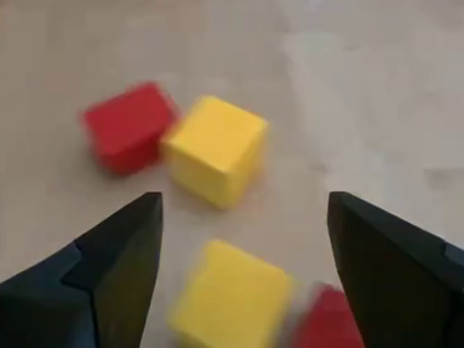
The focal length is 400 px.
Q: From the camera's viewpoint, on which side of the yellow block at column 230, row 301 is the red cube at column 128, row 126 not located: right or left?
A: right
Q: To approach the red cube at column 128, row 126 from the side away from the yellow block at column 230, row 301, do I come in from the left or right, in the camera view?
A: left
